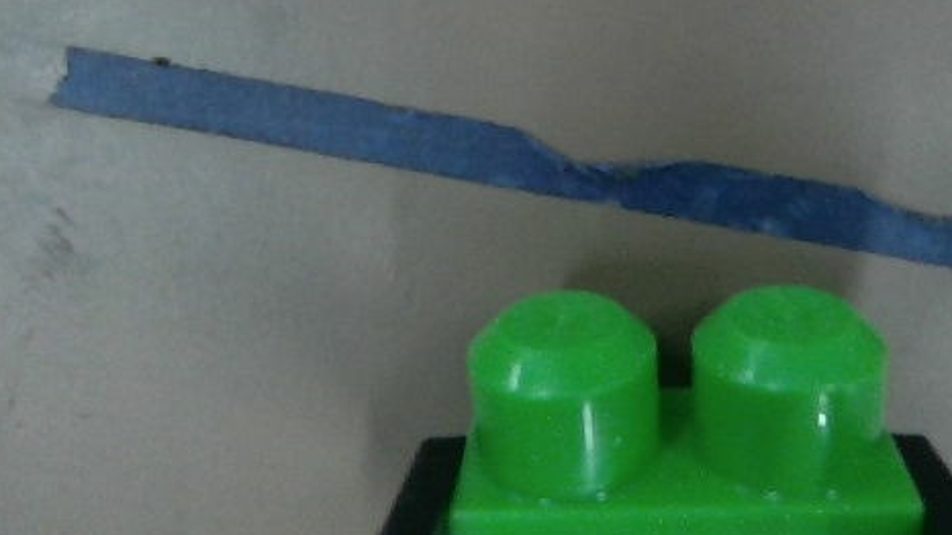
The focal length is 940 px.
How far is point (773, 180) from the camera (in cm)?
14.6
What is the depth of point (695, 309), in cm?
15.3
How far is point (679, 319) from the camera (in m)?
0.153
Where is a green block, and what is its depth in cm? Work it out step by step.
Position in the image: (748, 497)
Endpoints: (466, 458), (899, 458)
Span in pixels = 899 − 466 = 433 px
Real span ≈ 5.9 cm
Distance from the camera = focal length × real span / span in pixels = 940 × 5.9 / 433 = 12.8 cm
